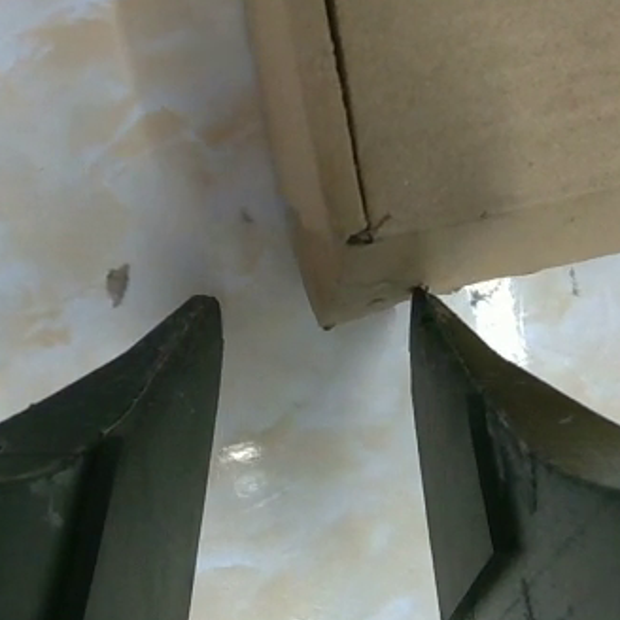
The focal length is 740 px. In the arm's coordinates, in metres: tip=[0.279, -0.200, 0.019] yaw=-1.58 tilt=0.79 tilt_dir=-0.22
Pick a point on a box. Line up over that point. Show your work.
Box: at (575, 10)
Going straight down, the gripper lands at: (311, 313)
Gap right in the image: about 0.030 m
Gap up in the image: about 0.052 m
Image right, in the arm's axes = (cos(yaw), sin(yaw)) = (cos(-1.58), sin(-1.58)) = (-0.009, -1.000)
Image up, in the arm's axes = (-sin(yaw), cos(yaw)) = (1.000, -0.009)
Move = gap right * image right + gap up * image up = 0.030 * (-0.009, -1.000) + 0.052 * (1.000, -0.009) = (0.052, -0.030) m
Goal = tip + move = (0.279, -0.200) + (0.052, -0.030) = (0.331, -0.230) m
Length of the move = sqrt(0.052^2 + (-0.030)^2) = 0.060 m
Lined up before the move (within 0.02 m)? 0.060 >= 0.02, so no
